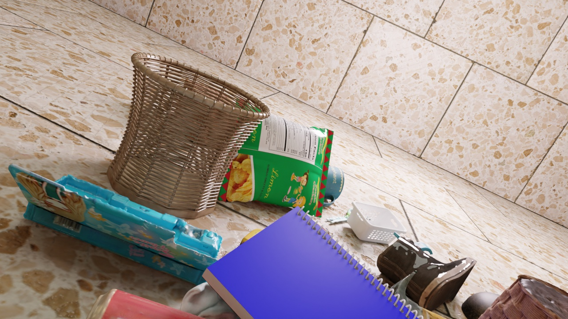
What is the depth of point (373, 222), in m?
0.881
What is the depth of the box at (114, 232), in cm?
47.7
